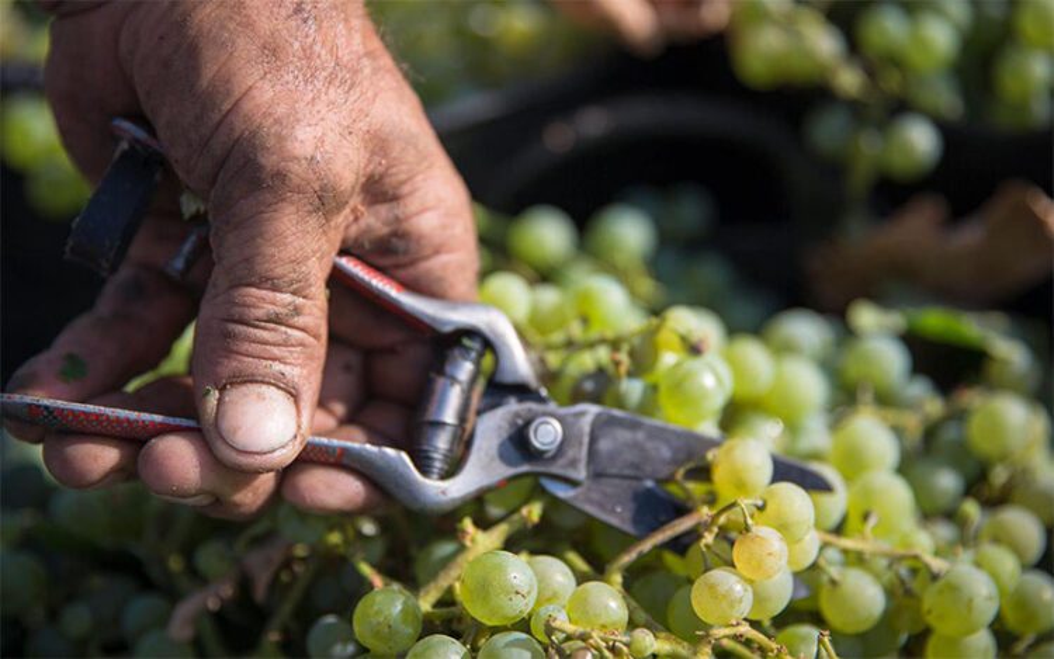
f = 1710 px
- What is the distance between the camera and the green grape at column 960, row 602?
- 0.354 m
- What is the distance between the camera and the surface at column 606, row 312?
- 0.414 m
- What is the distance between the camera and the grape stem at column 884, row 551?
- 0.361 m
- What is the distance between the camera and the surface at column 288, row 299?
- 0.330 m
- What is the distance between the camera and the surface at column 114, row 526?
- 0.402 m
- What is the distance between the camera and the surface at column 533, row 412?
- 0.357 m
